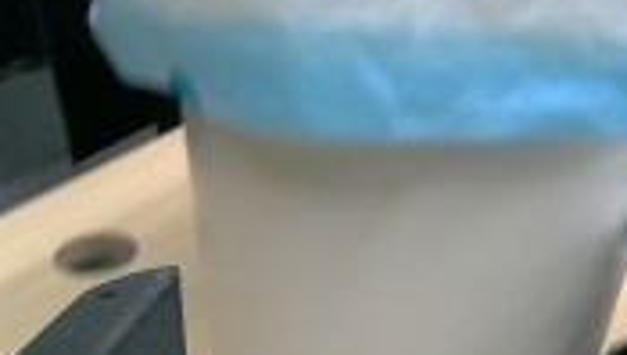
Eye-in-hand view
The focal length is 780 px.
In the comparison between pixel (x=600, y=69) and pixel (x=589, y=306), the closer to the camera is pixel (x=600, y=69).
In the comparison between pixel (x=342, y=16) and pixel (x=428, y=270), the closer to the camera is pixel (x=342, y=16).
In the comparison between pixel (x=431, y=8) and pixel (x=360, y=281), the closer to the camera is pixel (x=431, y=8).
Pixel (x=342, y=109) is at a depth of eight inches.
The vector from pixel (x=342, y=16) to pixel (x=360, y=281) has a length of four inches.
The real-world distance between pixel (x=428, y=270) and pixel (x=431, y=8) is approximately three inches.
